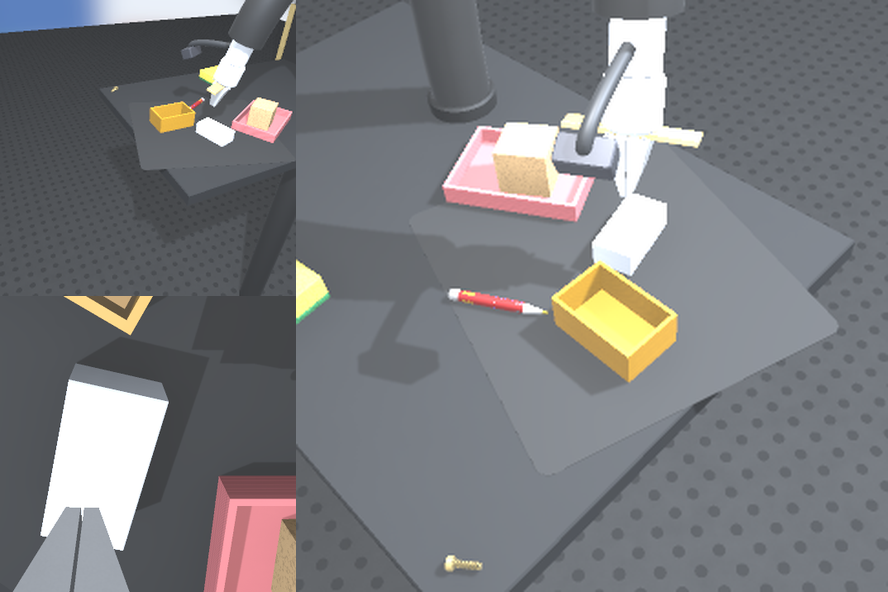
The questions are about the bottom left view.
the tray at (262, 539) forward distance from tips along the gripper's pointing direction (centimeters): 6.0
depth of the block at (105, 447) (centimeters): 17.0
